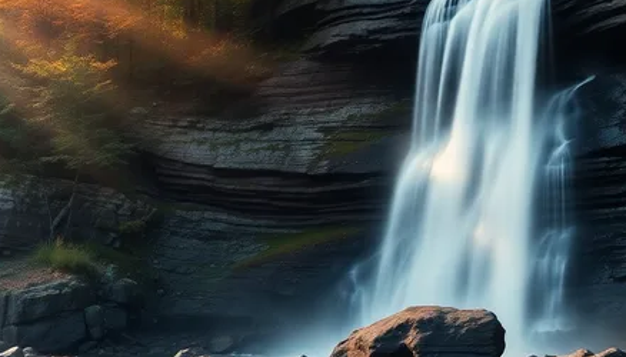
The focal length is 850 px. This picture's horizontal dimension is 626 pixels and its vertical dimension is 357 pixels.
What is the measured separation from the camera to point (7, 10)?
1332 inches

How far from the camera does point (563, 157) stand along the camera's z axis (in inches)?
920

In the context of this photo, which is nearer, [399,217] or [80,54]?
[399,217]

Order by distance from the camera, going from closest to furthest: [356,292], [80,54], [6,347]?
[6,347] < [356,292] < [80,54]

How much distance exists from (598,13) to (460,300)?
948 cm

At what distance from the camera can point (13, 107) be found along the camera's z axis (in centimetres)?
2936

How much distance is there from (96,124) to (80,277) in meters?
6.84

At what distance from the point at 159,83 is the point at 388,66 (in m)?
9.18

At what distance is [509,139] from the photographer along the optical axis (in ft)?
81.0

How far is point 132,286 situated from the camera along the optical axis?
24913 mm

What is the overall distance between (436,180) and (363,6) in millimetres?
7622

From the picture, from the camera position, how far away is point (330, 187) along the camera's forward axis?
26872 millimetres

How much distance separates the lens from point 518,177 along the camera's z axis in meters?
23.8

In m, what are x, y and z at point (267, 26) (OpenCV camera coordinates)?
(-1.71, -5.70, 32.32)

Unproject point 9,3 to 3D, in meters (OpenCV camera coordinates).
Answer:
(-12.05, -6.94, 33.58)

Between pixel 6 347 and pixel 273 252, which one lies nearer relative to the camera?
pixel 6 347

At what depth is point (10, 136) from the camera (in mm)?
29035

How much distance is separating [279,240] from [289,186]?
1794mm

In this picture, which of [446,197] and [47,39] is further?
[47,39]

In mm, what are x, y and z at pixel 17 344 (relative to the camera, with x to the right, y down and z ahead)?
(-7809, 4400, 21941)

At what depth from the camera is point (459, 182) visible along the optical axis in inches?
975

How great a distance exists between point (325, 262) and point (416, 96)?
623 cm

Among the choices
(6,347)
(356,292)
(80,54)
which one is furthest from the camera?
(80,54)
